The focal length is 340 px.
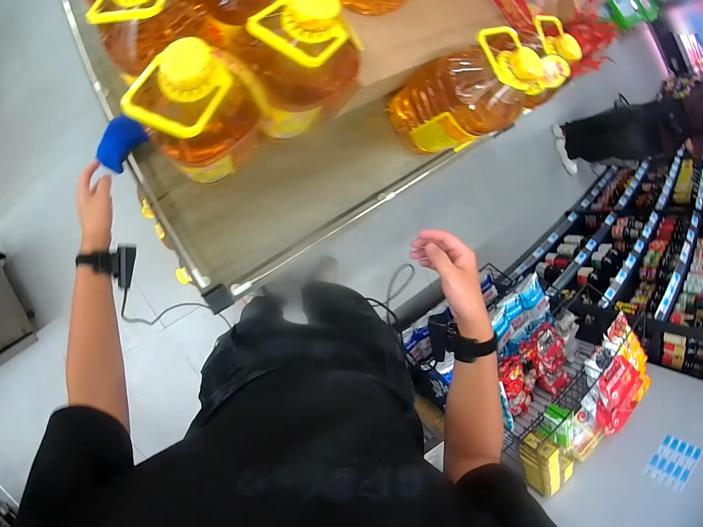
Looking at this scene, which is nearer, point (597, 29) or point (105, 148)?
point (105, 148)

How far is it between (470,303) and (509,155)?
72.21 inches

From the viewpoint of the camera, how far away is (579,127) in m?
1.67

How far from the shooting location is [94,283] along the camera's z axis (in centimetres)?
34.9

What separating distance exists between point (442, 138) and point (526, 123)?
177.4 cm

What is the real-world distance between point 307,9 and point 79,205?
1.380 feet

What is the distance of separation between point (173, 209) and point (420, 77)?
0.50 metres

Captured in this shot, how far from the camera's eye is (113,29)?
10.80 inches

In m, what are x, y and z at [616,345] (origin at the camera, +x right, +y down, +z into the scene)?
(0.919, 0.295, 0.873)

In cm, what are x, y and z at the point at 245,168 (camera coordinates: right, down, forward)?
(-19.8, -17.9, 59.8)

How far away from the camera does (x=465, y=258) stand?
44.0 cm

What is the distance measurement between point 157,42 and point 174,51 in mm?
178

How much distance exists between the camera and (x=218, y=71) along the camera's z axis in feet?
0.90

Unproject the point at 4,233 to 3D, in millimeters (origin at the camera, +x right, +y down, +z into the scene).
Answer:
(-1777, -117, 1045)

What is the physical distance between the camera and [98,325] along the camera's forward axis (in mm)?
326

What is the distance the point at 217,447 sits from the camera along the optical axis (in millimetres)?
264

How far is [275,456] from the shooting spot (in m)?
0.26

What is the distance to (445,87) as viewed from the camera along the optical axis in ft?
1.55

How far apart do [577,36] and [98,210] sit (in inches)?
47.16

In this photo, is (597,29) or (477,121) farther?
(597,29)
